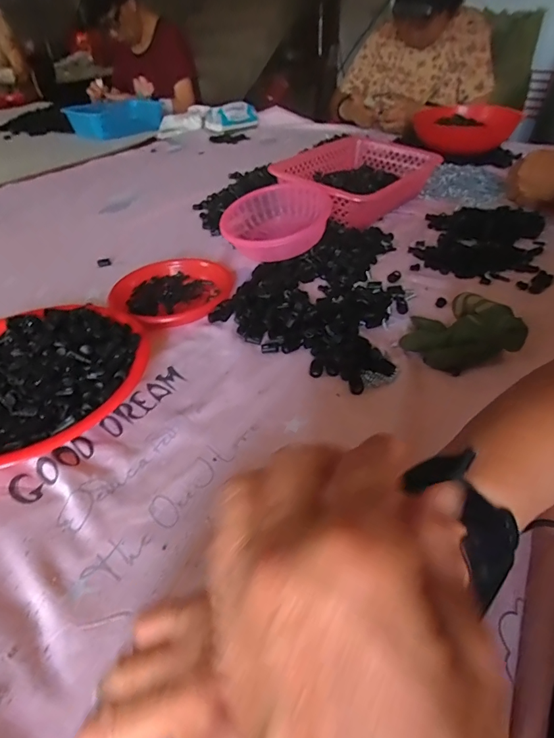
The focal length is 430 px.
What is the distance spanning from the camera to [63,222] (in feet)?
2.564

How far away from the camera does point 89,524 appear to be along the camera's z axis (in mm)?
338

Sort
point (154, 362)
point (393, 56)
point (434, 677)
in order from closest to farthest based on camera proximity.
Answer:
point (434, 677) < point (154, 362) < point (393, 56)

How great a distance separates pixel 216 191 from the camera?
0.861 metres

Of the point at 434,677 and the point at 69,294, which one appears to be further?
the point at 69,294

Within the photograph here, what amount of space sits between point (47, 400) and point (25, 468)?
67mm

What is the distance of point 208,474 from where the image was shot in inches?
14.79

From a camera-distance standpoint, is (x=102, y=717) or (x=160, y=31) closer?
(x=102, y=717)

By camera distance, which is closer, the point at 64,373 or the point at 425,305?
the point at 64,373

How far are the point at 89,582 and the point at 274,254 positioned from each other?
0.470 m

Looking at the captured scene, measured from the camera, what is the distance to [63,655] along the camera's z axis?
0.272 m

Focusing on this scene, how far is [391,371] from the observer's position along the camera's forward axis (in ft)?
1.498

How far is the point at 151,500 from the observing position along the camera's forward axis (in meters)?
0.356

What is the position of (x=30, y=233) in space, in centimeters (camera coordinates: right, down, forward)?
(-43.7, -24.1, 76.0)

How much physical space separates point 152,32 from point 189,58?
13.1 cm

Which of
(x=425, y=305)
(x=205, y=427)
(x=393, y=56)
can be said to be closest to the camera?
(x=205, y=427)

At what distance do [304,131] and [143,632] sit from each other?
134.8cm

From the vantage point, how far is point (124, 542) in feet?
1.080

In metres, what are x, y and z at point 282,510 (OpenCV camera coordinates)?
(0.002, 0.047, 0.144)

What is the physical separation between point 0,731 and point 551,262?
752 millimetres

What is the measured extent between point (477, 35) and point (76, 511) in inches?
54.69

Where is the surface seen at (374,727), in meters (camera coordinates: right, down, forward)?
(0.023, 0.083, 0.099)

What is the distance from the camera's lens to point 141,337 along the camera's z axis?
47.3cm
